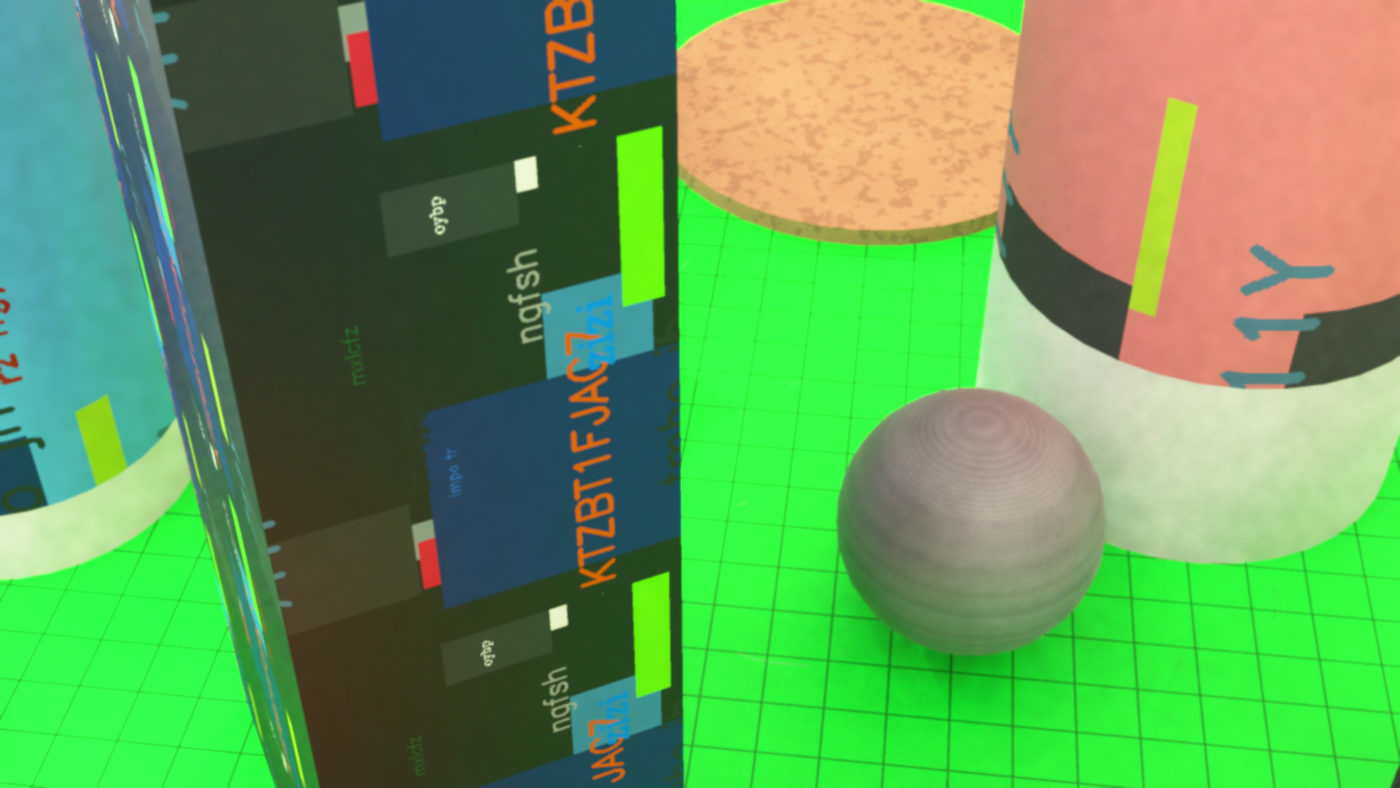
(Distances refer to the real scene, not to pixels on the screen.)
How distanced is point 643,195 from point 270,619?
6.3 centimetres

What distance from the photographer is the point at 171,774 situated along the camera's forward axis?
29.4 cm

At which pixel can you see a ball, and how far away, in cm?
(971, 521), 28.4 cm

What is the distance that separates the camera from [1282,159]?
27.2cm

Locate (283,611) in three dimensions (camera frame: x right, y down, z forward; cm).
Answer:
(-3.8, 2.0, 17.3)

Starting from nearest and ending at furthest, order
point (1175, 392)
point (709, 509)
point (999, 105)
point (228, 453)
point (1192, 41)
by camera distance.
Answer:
1. point (228, 453)
2. point (1192, 41)
3. point (1175, 392)
4. point (709, 509)
5. point (999, 105)

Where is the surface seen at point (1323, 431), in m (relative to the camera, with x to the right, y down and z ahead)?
(0.102, 0.006, 0.310)

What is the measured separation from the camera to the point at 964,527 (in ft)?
0.931

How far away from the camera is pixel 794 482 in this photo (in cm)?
34.2

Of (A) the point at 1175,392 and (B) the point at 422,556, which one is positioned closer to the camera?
(B) the point at 422,556

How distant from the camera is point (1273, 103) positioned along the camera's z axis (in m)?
0.267

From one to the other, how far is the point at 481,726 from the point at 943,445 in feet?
0.375

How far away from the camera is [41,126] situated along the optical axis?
0.916 ft

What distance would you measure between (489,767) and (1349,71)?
0.502 ft

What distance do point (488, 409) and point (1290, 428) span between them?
0.591 feet

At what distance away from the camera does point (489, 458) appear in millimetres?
172

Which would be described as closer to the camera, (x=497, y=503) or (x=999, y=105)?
(x=497, y=503)

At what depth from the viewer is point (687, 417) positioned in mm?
356
